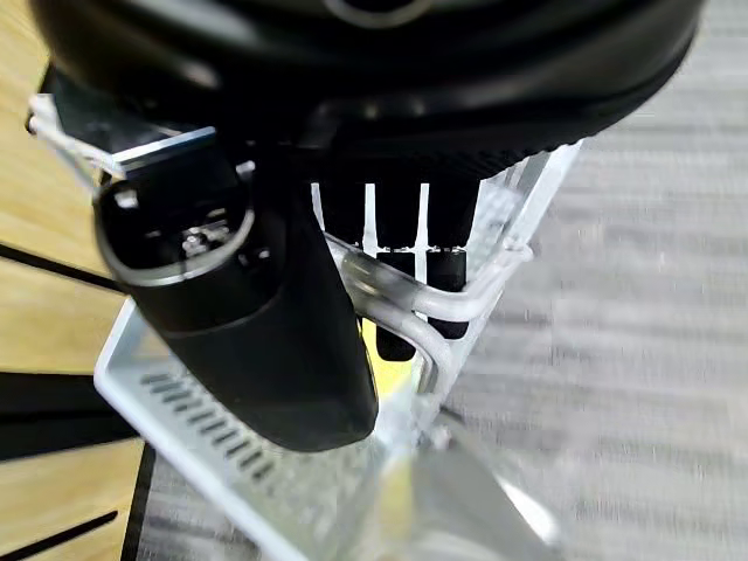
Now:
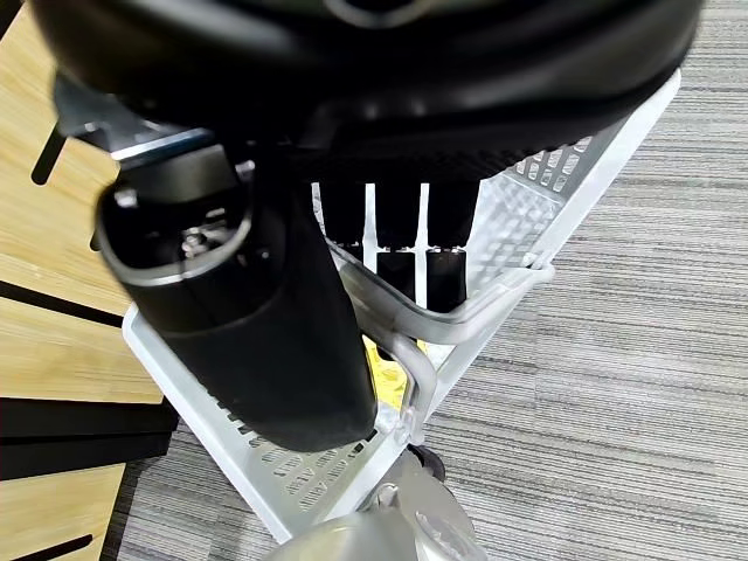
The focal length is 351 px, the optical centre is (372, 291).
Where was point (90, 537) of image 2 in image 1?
[115, 512]
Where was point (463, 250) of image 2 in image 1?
on the gripper
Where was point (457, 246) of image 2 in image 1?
on the gripper
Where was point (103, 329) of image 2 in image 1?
[111, 302]
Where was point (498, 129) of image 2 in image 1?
on the gripper
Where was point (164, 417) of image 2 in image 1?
hidden
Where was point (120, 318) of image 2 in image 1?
hidden
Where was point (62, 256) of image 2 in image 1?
[64, 225]
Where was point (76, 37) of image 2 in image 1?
on the gripper
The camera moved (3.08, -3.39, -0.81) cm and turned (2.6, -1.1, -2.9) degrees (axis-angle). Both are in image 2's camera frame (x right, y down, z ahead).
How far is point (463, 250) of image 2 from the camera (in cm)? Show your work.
Same point in image 1: it moves with the camera, so can't triangulate
Estimated depth ≈ 13.9 cm
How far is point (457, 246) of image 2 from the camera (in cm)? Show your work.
Same point in image 1: it moves with the camera, so can't triangulate
Estimated depth ≈ 13.7 cm
